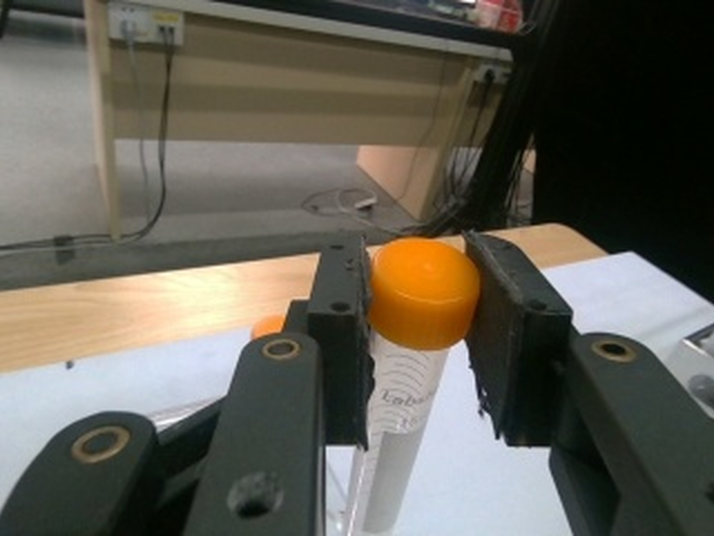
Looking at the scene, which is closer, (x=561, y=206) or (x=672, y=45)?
(x=672, y=45)

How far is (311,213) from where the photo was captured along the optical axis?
1877 mm

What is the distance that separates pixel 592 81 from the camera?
4.043 feet

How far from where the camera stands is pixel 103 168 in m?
1.394

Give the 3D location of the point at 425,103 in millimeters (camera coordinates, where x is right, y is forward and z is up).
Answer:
(233, 1652, 562)

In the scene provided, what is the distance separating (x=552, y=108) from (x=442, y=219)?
47.6 cm

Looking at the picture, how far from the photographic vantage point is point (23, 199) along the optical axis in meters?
1.561

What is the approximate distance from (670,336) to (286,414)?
50.0 centimetres

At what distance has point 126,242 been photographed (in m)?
1.478

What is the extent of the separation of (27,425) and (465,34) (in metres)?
1.541

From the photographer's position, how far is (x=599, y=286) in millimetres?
499

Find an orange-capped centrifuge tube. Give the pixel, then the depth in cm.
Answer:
(418, 336), 8.6 cm

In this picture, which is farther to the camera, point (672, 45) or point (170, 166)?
point (170, 166)

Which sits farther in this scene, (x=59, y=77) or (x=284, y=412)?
(x=59, y=77)

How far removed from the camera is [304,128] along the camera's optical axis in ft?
5.001

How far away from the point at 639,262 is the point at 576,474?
57.9 cm

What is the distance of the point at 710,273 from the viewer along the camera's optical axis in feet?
3.405

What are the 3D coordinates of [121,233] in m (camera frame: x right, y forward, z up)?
(-0.729, 1.501, 0.107)
